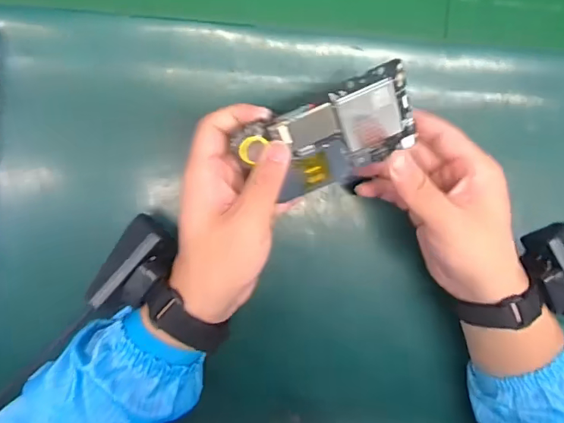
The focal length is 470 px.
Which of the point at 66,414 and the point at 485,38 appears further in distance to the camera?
the point at 485,38

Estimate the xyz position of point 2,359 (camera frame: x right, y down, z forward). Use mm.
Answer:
(-238, 125, 388)

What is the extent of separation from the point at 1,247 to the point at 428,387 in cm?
38.7

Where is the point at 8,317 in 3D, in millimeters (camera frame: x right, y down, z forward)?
(-233, 90, 389)

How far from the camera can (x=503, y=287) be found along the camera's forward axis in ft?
1.111

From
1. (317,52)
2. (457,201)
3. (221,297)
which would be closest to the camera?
(221,297)

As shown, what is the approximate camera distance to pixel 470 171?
0.338 meters

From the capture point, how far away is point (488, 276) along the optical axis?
1.098ft

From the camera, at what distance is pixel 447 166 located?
35.6 centimetres

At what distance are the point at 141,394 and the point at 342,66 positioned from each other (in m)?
0.291

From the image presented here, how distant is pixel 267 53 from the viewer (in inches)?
14.91

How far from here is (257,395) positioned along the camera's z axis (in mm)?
447

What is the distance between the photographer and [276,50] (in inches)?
14.93

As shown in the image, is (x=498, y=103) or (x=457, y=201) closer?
(x=457, y=201)

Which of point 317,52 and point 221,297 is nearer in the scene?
point 221,297

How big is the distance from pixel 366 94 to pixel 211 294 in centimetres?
16.9

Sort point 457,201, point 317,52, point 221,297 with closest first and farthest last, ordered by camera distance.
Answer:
1. point 221,297
2. point 457,201
3. point 317,52

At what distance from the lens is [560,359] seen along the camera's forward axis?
1.177ft

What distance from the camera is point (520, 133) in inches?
16.52

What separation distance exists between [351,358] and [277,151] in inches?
9.25

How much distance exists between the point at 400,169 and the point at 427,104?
0.368 feet

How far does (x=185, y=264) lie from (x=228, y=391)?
191 millimetres

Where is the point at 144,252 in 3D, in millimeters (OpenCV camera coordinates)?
(-93, 28, 316)
